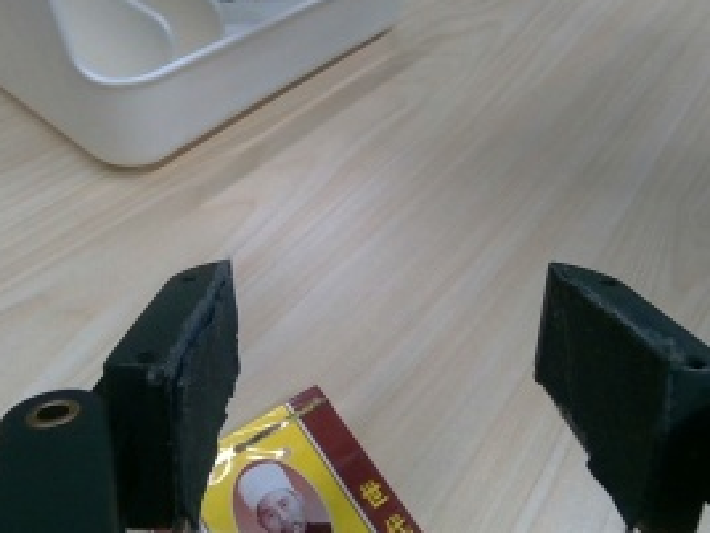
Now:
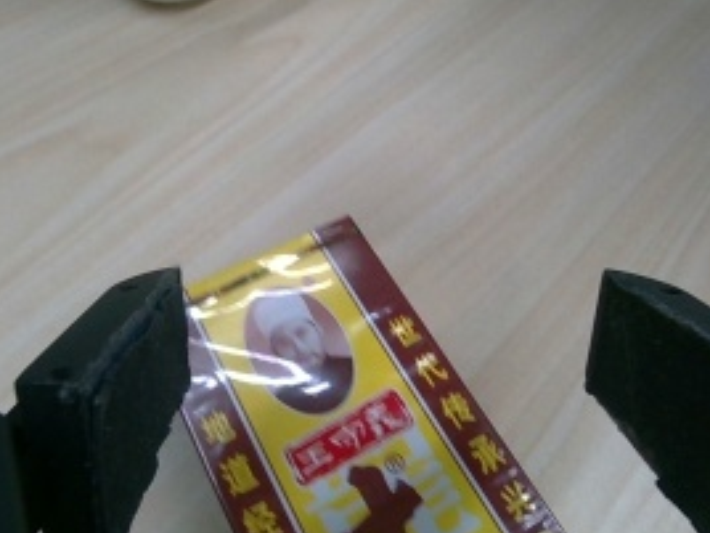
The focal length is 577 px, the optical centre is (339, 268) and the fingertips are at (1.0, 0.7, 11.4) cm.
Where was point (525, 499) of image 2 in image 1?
out of view
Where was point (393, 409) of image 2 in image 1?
out of view
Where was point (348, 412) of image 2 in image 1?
out of view
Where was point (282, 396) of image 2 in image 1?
out of view
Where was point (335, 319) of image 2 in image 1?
[311, 486]
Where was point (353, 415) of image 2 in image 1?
out of view
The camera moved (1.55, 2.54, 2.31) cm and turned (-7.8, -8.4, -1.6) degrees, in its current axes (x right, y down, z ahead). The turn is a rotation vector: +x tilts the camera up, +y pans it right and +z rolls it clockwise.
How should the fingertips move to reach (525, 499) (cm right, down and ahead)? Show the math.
In image 1: out of view, so can't triangulate
Depth ≈ 11.9 cm
Right of the camera = (x - centre x) · depth / focal length = (525 - 339) · 11.9 / 577 = 3.8 cm
Down from the camera = (y - centre y) · depth / focal length = (499 - 268) · 11.9 / 577 = 4.8 cm
Offset = (right, down, depth) - fingertips = (3.8, 4.8, 11.9) - (1.0, 0.7, 11.4) = (2.8, 4.1, 0.5) cm
Between the fingers? no
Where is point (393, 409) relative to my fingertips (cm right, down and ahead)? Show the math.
In image 1: out of view, so can't triangulate
Depth ≈ 12.7 cm
Right of the camera = (x - centre x) · depth / focal length = (393 - 339) · 12.7 / 577 = 1.2 cm
Down from the camera = (y - centre y) · depth / focal length = (409 - 268) · 12.7 / 577 = 3.1 cm
Offset = (right, down, depth) - fingertips = (1.2, 3.1, 12.7) - (1.0, 0.7, 11.4) = (0.2, 2.4, 1.3) cm
Between the fingers? no
